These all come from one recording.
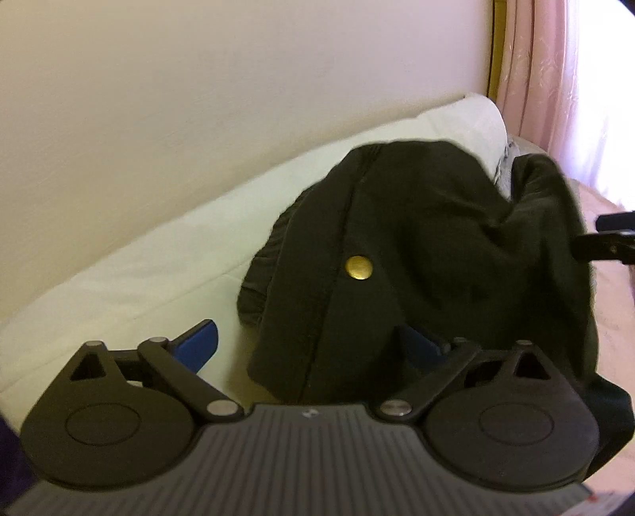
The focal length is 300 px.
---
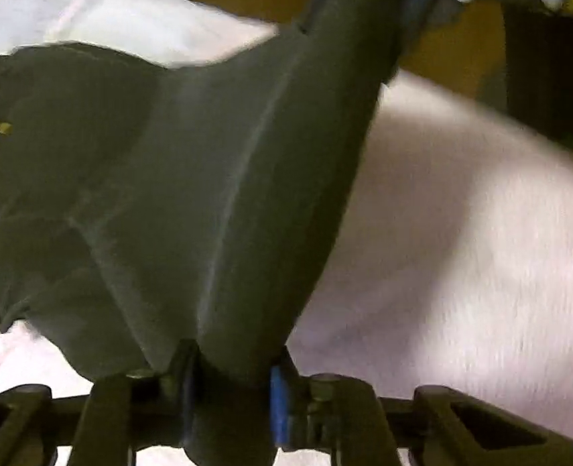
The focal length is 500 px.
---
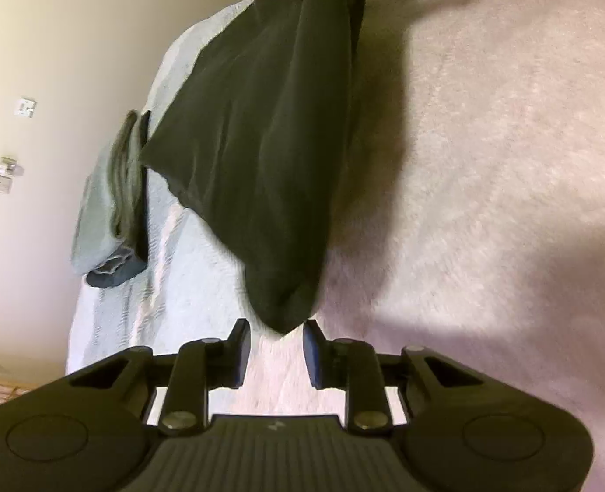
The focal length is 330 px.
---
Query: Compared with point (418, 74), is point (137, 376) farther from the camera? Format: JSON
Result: {"answer": false}
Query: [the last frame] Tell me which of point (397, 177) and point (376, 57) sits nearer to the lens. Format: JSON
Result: {"answer": "point (397, 177)"}
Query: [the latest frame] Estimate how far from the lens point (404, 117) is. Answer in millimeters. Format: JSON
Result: {"answer_mm": 164}
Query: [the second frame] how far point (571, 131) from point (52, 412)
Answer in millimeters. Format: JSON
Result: {"answer_mm": 1065}
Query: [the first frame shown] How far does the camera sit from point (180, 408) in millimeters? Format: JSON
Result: {"answer_mm": 60}
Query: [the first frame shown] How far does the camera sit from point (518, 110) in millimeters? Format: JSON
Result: {"answer_mm": 1229}
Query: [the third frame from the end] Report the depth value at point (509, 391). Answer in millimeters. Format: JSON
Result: {"answer_mm": 61}
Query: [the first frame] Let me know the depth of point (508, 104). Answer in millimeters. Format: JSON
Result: {"answer_mm": 1257}
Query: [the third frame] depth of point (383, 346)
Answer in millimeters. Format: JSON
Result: {"answer_mm": 147}
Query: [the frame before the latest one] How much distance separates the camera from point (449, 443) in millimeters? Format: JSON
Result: {"answer_mm": 78}
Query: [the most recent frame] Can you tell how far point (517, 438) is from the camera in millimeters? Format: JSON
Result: {"answer_mm": 49}
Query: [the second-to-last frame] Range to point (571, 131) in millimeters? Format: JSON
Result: {"answer_mm": 902}
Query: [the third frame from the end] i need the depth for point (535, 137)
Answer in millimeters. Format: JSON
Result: {"answer_mm": 1232}
